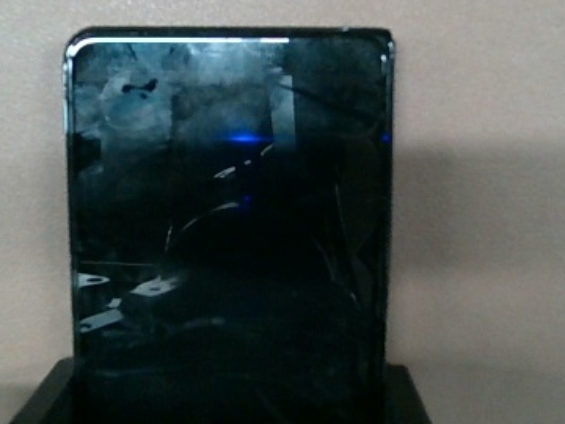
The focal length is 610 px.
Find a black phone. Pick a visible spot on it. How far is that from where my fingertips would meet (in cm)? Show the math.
Where the fingertips would meet: at (237, 388), depth ≈ 16.4 cm
Black phone: at (229, 149), depth ≈ 13.2 cm
Forward = object depth − fingertip depth = 13.2 − 16.4 = -3.2 cm
Right of the fingertips ≈ 0.1 cm
Down from the fingertips ≈ -6.4 cm
Straight-line distance = √(forward² + right² + down²) = √((-3.2)² + 0.1² + (-6.4)²) = 7.2 cm
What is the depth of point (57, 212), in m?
0.143
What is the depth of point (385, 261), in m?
0.135
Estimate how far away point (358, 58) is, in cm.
13.0
